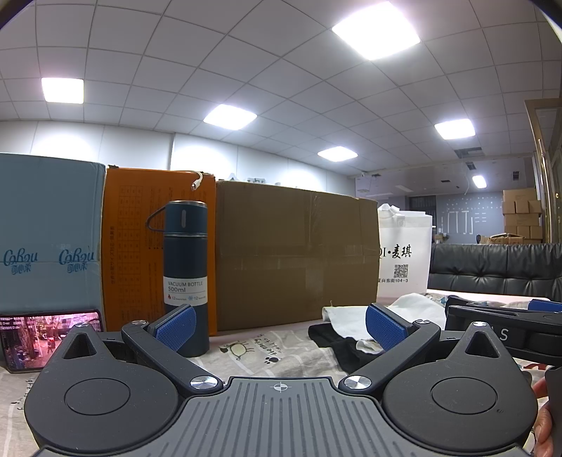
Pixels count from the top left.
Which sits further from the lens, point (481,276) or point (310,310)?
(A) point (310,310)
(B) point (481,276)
B
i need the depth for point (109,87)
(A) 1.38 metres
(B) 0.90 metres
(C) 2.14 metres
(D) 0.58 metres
C
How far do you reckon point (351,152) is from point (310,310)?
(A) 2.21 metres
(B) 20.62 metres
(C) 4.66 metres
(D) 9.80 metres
C
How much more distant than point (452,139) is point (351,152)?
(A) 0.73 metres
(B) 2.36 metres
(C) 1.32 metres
C
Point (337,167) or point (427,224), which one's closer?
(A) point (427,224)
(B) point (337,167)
A
